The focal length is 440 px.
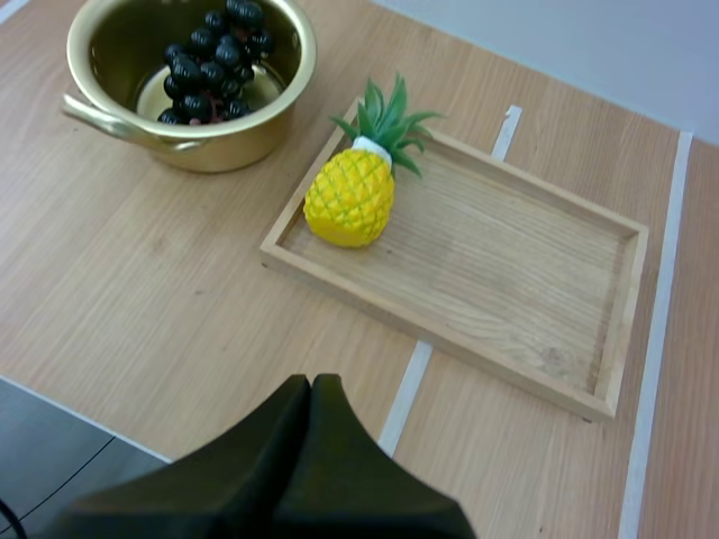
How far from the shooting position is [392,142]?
1.004ft

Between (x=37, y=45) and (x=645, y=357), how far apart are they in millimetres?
562

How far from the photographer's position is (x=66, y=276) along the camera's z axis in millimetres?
302

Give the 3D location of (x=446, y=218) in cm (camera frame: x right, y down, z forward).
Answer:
(6.6, -4.3, 34.6)

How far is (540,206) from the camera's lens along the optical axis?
1.184 ft

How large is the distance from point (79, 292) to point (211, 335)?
0.317 feet

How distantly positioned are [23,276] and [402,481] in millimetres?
337

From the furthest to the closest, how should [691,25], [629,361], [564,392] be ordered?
1. [691,25]
2. [629,361]
3. [564,392]

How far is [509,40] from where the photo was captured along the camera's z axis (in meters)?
0.423

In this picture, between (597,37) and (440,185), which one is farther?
(597,37)

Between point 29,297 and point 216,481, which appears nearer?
point 216,481

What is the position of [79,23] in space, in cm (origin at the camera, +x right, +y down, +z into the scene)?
(-19.4, -17.1, 29.6)

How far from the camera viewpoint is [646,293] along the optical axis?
351 mm

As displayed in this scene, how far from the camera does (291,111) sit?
34.1cm

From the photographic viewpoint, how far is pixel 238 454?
0.070 m

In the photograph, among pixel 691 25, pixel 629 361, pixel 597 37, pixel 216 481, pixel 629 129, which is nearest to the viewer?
pixel 216 481

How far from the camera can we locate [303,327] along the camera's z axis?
0.308 m

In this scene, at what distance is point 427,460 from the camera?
0.929 ft

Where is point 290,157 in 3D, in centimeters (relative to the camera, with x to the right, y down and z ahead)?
(-6.0, -9.5, 36.1)

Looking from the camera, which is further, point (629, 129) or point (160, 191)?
point (629, 129)

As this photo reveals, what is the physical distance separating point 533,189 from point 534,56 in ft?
0.540

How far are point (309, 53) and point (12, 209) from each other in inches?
9.60

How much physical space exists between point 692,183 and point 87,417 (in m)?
0.526
